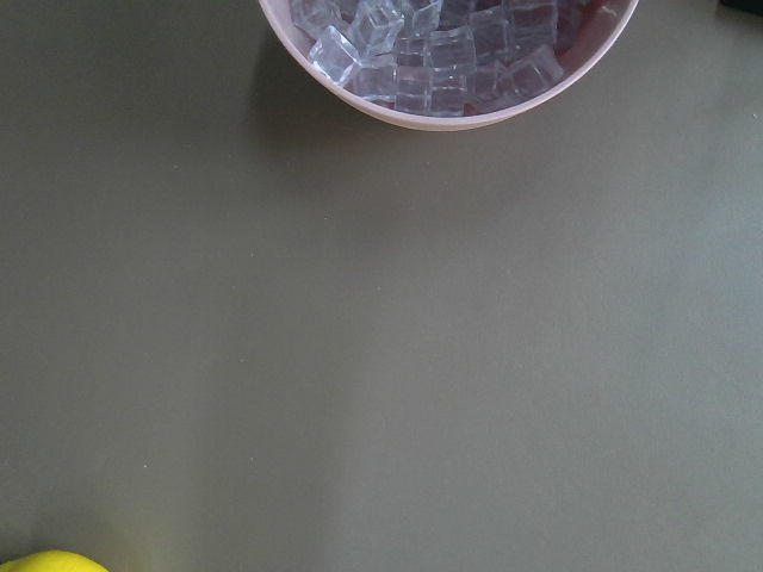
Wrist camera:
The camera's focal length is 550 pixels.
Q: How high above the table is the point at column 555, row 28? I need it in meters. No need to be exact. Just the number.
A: 0.06
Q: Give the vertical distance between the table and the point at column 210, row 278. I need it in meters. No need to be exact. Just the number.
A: 0.00
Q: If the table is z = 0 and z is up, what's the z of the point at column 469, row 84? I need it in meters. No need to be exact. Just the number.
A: 0.05
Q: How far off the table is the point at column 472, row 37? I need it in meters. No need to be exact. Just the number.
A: 0.05
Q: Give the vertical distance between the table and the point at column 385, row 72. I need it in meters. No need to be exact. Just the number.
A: 0.05
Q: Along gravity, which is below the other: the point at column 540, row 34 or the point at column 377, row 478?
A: point at column 377, row 478
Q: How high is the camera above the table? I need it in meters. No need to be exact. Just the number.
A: 0.36
